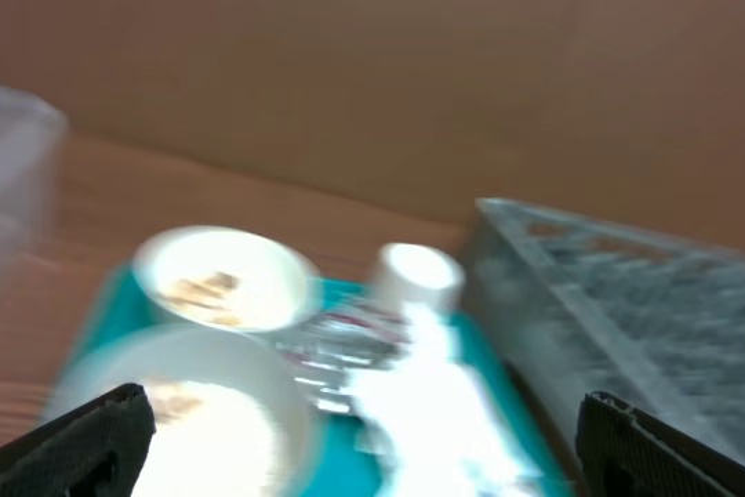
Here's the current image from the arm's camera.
Assuming the fingertips can cover 60 centimeters in a straight line, is the small white bowl at (188, 253) close enough for them to reach? Return a boolean.
=> True
On the image's horizontal axis, does the teal tray at (346, 474) fall left or right of the small white bowl at (188, 253)?
=> Right.
To reach the small white bowl at (188, 253), which vertical direction in the picture must the teal tray at (346, 474) travel?
=> Up.
Is the gripper's fingertip position short of the teal tray at (346, 474) after moving 20 centimeters forward? Return a boolean.
=> False
